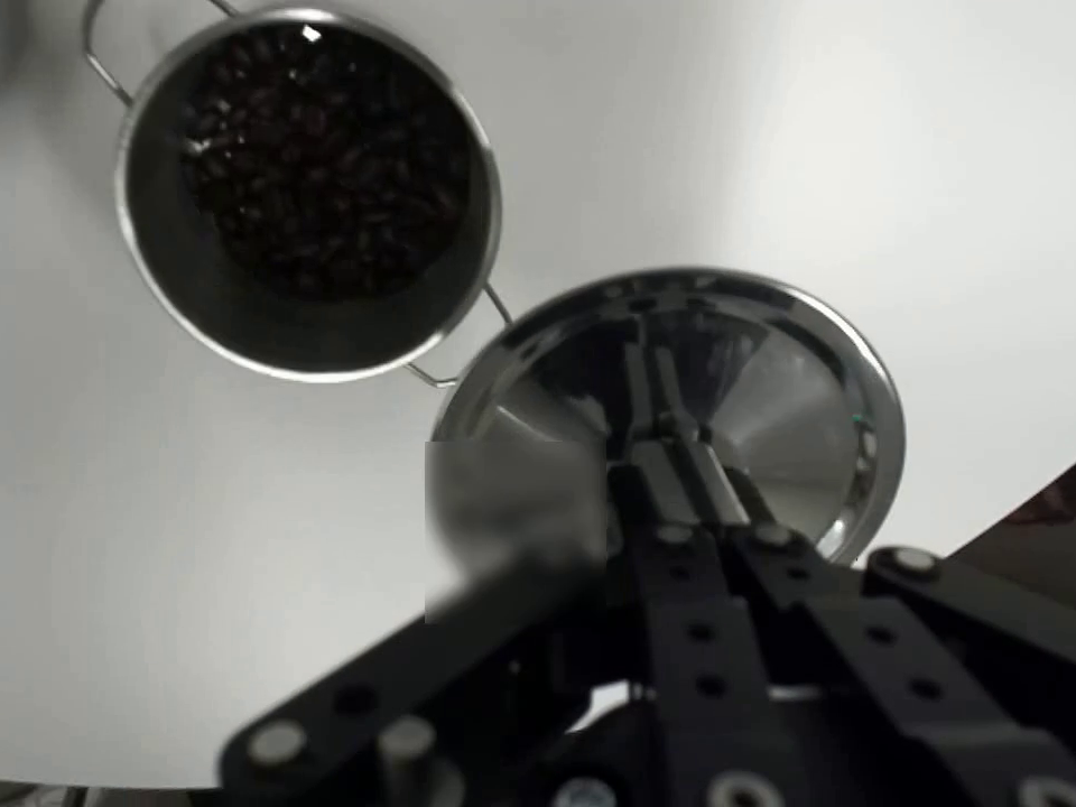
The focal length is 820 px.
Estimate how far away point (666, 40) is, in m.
0.27
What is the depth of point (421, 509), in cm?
34.8
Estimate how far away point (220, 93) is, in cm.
23.9
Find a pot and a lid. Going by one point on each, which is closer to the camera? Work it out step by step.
Pot: at (250, 313), depth: about 25.1 cm
Lid: at (788, 438), depth: about 18.0 cm
Comparison: 18.0 < 25.1
Closer: lid
